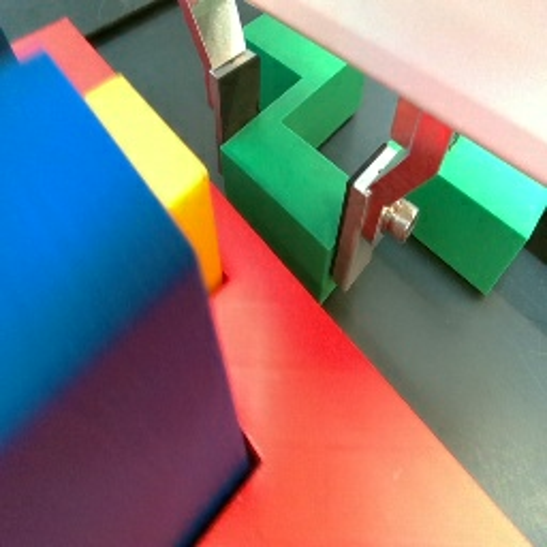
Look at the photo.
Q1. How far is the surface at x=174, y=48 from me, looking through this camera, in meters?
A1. 0.240

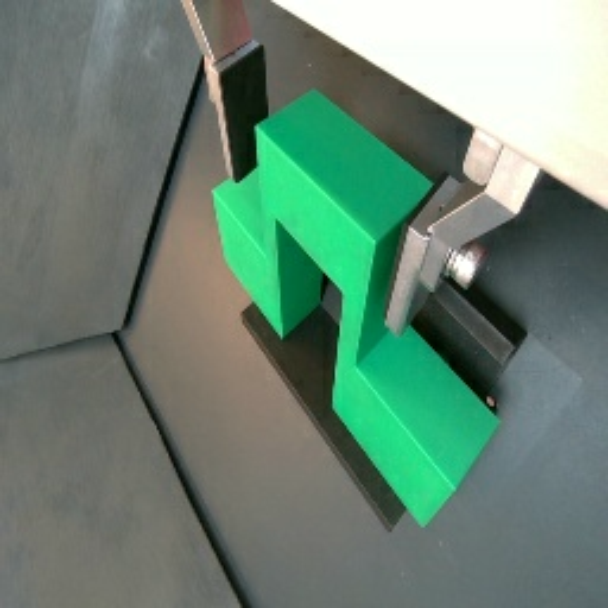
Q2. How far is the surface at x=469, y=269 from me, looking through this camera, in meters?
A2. 0.102

